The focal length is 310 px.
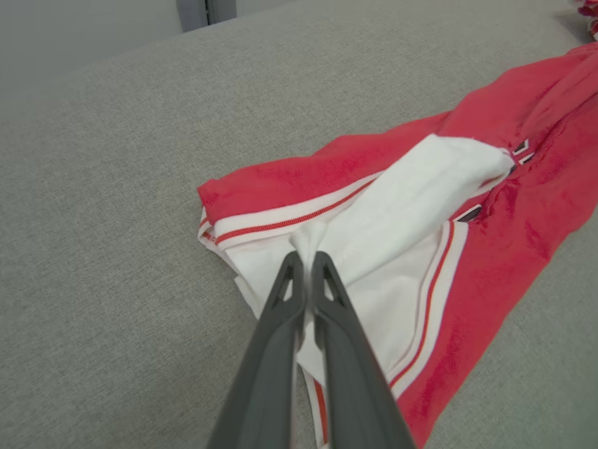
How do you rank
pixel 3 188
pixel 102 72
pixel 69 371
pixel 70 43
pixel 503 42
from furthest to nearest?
pixel 70 43 > pixel 503 42 > pixel 102 72 > pixel 3 188 > pixel 69 371

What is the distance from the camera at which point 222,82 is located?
26.2 centimetres

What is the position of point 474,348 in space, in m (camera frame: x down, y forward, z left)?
(0.078, 0.180, -0.111)

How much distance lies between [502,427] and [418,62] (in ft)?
1.02

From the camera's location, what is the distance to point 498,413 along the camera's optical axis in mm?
177

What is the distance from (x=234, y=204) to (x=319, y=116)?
0.386 feet

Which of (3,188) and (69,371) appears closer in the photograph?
(69,371)

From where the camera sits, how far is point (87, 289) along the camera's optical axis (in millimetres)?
179

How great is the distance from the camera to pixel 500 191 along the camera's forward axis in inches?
8.75

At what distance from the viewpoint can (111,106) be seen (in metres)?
0.24

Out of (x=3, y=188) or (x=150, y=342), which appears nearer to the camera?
(x=150, y=342)

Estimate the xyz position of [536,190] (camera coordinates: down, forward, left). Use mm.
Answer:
(-27, 229, -188)

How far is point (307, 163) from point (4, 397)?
0.21 metres

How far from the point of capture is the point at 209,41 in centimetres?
29.0

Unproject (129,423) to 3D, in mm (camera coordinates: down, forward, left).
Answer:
(103, 153, 87)

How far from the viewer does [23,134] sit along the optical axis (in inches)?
8.98

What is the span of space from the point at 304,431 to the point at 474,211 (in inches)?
7.26

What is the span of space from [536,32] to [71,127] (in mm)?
509

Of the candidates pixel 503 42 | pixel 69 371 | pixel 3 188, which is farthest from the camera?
pixel 503 42

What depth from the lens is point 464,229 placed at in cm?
20.5

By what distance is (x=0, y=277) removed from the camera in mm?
180

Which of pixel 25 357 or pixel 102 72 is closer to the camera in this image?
pixel 25 357
